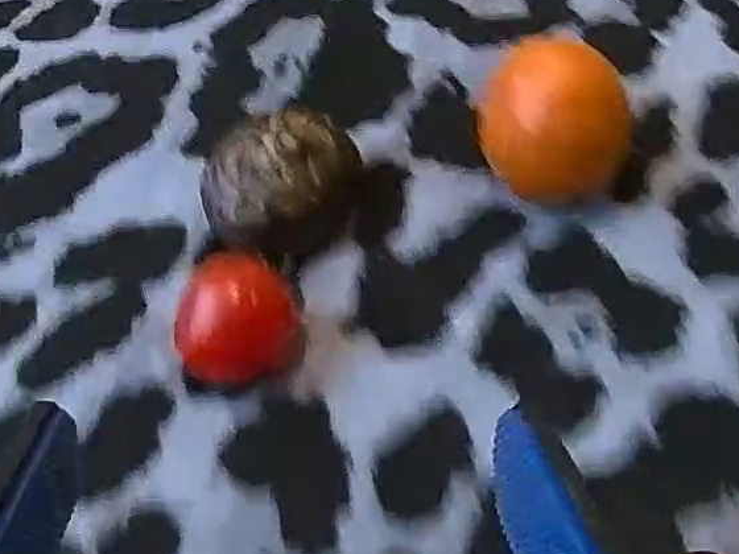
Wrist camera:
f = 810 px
Prompt: If the camera rolled a full turn around its lens axis, which side of the image would the red tomato at 239,327 be on, left or right?
(a) right (b) left
Response: (b) left

Prompt: Assuming grippers parked at each side edge of the image and the closer one picks things up, will the right gripper pick up the red tomato at 239,327?
(a) no (b) yes
Response: (a) no

